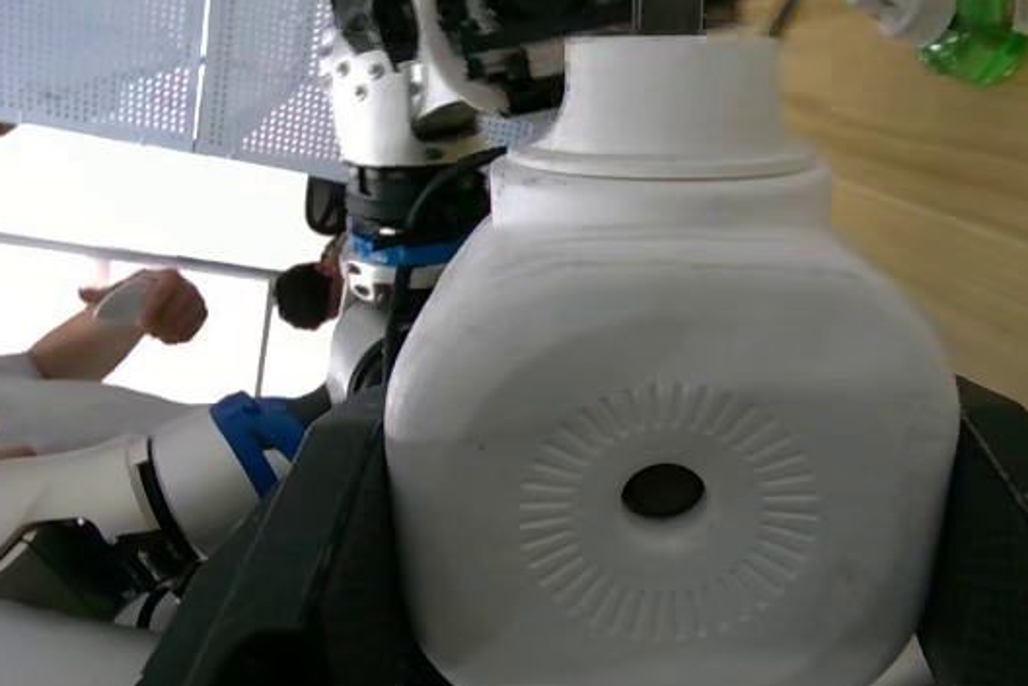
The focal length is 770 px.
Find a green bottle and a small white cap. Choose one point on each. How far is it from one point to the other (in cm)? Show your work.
Green bottle: pixel (974, 26), depth: about 31.8 cm
Small white cap: pixel (914, 2), depth: about 31.1 cm
Difference across the image: about 3.0 cm
Depth difference = 31.8 - 31.1 = 0.7 cm
Distance = sqrt(difference across the image^2 + depth difference^2) = sqrt(3.0^2 + 0.7^2) = 3.1 cm
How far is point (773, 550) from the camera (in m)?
0.08
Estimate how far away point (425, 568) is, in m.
0.08
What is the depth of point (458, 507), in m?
0.07
